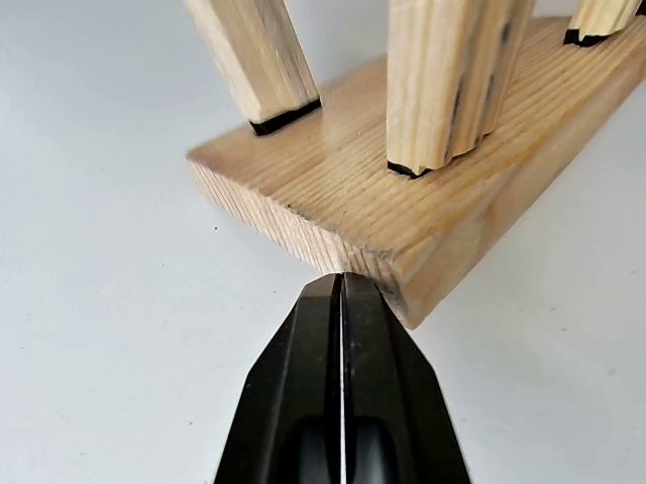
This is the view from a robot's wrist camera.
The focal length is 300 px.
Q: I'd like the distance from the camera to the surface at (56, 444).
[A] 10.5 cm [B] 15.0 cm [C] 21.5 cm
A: [A]
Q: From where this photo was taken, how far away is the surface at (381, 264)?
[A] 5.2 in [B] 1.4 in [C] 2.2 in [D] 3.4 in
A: [D]
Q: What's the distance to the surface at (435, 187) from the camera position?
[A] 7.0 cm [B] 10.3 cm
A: [B]
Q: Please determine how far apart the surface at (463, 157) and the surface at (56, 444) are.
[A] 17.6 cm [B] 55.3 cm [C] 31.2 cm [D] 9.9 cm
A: [A]
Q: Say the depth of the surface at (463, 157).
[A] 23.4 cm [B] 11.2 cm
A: [B]
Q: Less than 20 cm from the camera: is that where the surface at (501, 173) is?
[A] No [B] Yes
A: [B]
